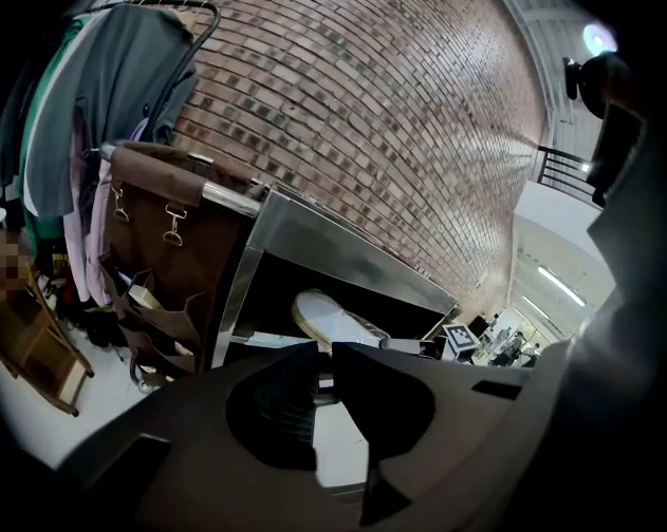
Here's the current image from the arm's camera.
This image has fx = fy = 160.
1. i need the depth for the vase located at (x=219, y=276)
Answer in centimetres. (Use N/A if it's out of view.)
N/A
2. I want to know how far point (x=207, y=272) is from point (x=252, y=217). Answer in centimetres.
12.3
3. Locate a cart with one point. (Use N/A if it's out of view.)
(x=312, y=230)
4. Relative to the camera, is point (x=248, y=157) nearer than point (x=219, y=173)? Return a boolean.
False
